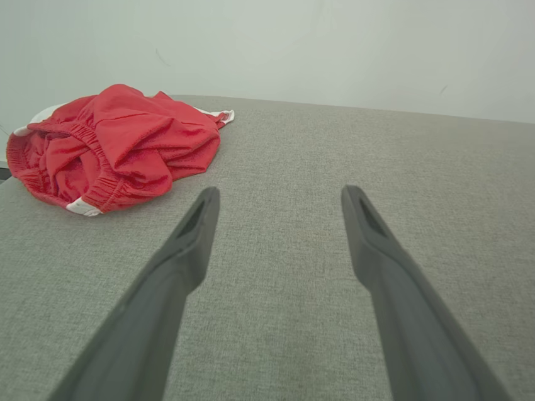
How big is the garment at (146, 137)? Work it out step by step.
Physical size ≈ 21.9 cm
Endpoints: (21, 181), (218, 112)
Apparent size = √((218 - 21)² + (181 - 112)²) = 209 px
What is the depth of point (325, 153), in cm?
32.0
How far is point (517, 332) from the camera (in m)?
0.179
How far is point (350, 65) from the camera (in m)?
0.590
